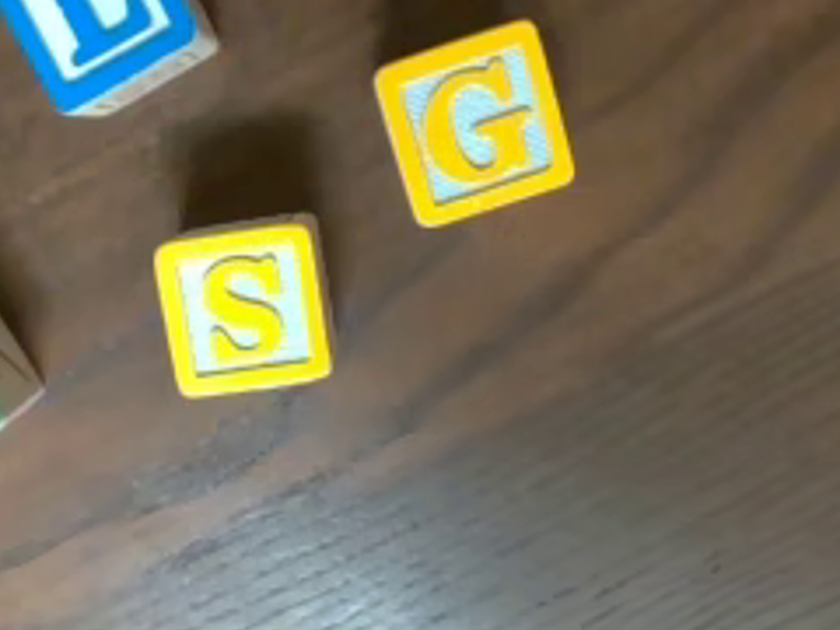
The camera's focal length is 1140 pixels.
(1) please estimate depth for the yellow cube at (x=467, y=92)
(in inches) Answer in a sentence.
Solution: From the lens, the yellow cube at (x=467, y=92) is about 8.0 inches away.
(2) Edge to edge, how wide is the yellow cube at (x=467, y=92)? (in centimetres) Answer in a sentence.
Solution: From the image, the width of the yellow cube at (x=467, y=92) is estimated at 2.9 centimetres.
